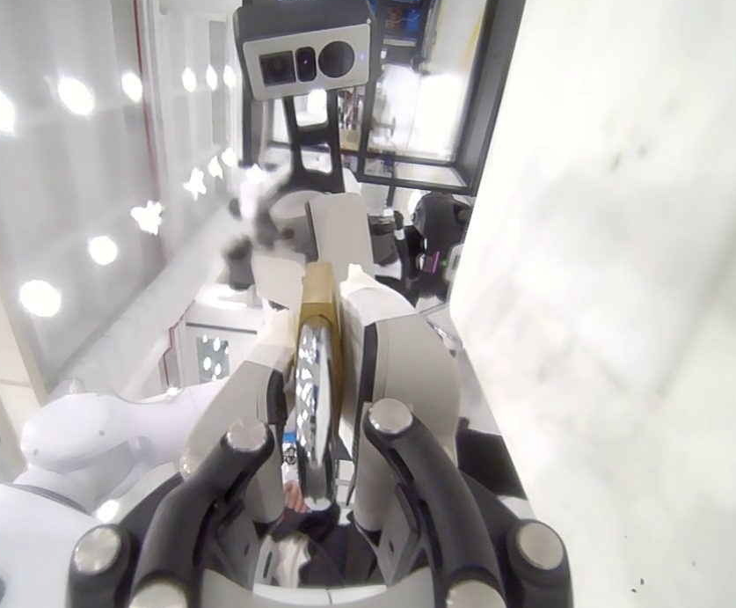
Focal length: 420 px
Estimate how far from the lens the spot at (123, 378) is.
429.2 centimetres

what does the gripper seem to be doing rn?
Holding an object between its fingers

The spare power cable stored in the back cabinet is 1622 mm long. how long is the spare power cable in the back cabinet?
1622 mm

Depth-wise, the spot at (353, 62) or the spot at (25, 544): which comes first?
the spot at (353, 62)

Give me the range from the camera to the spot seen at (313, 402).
11.2 centimetres

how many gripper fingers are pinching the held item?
Two fingers

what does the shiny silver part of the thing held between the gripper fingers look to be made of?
It looks like shiny, polished metal.

